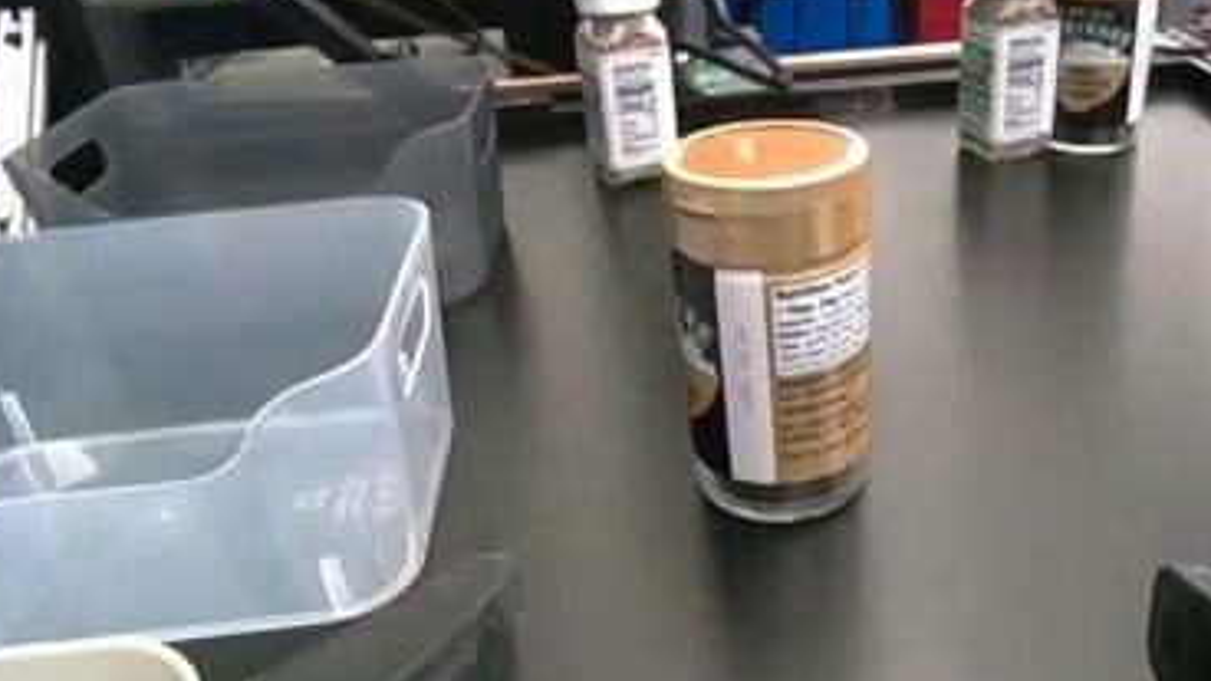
1. If this photo were turned upside down, which would then appear lower in it: the spice jar at (765, 179) or the white-capped jar at (626, 64)?
(A) the spice jar (B) the white-capped jar
B
2. Making a collage where they overlap and the real depth order is kept, which of the white-capped jar at (626, 64) or the spice jar at (765, 179) goes in front?
(A) the spice jar (B) the white-capped jar
A
3. Dragging both straight at the camera, does the white-capped jar at (626, 64) reach it before the spice jar at (765, 179)?
(A) yes (B) no
B
